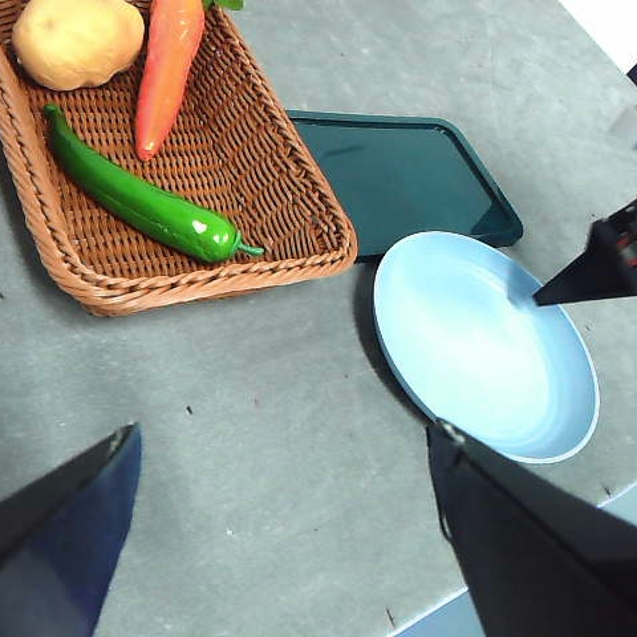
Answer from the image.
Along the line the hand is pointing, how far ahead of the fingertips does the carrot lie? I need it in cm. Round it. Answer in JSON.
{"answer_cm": 33}
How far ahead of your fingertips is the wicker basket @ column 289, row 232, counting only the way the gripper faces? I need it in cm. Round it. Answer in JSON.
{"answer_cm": 29}
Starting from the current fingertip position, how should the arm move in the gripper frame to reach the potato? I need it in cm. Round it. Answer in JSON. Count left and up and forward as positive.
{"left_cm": 13, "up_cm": 10, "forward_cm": 31}
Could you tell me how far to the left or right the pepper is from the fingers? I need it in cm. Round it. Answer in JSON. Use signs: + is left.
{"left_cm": 9}
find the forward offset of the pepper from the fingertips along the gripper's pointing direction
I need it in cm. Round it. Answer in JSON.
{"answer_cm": 26}
